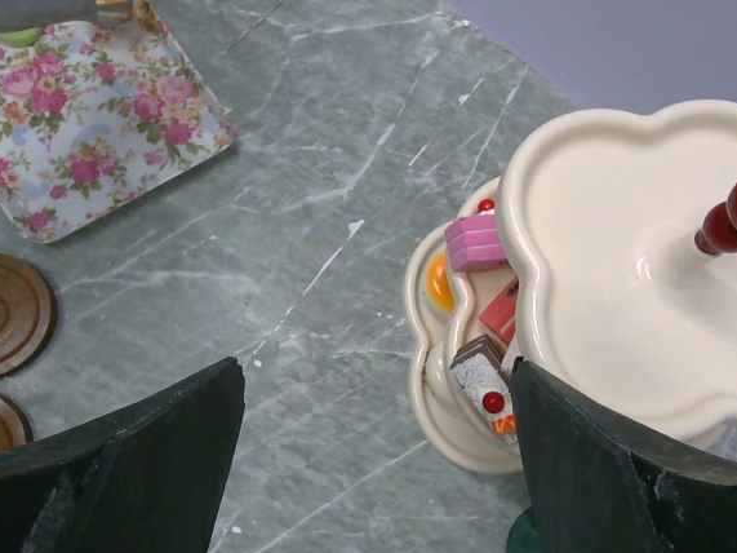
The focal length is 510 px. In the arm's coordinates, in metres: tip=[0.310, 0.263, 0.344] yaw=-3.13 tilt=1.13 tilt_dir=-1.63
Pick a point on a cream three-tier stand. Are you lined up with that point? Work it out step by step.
Cream three-tier stand: at (617, 277)
Going straight down, the gripper lands at: (339, 416)
Gap right in the picture ≈ 0.137 m
Gap up in the picture ≈ 0.062 m
Picture right, in the arm's axes = (cos(yaw), sin(yaw)) = (cos(-3.13), sin(-3.13)) = (-1.000, -0.012)
Picture up, in the arm's axes = (-sin(yaw), cos(yaw)) = (0.012, -1.000)
Move = gap right × picture right + gap up × picture up = 0.137 × (-1.000, -0.012) + 0.062 × (0.012, -1.000) = (-0.136, -0.064) m
New position = tip + move = (0.310, 0.263) + (-0.136, -0.064) = (0.174, 0.199) m
Distance to move = √((-0.136)² + (-0.064)²) = 0.150 m
Lined up (within 0.02 m)? 0.150 ≥ 0.02, so no
